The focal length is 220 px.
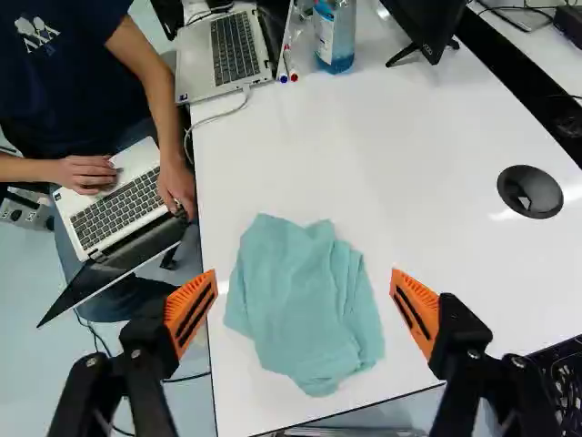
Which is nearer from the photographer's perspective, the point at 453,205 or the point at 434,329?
the point at 434,329

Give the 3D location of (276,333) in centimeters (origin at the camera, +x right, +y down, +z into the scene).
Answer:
(-2.4, 11.4, 23.1)

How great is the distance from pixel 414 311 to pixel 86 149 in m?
0.842

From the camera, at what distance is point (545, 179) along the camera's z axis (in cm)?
30.9

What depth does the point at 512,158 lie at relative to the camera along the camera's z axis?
0.329 metres

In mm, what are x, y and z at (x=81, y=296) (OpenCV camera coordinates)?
(-413, 132, 400)

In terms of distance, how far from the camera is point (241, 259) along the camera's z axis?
0.278 metres

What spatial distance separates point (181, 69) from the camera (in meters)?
0.508

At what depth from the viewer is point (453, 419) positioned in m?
0.077

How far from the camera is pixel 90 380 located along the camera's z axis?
0.091 metres

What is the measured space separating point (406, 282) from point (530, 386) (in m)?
0.075

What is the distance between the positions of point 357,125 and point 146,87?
541 mm

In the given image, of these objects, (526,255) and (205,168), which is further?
(205,168)

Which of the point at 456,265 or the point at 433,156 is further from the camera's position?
the point at 433,156

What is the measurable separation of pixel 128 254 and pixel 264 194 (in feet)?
1.219

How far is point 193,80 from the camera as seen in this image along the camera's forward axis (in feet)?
1.595

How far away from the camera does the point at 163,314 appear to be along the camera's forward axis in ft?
0.381
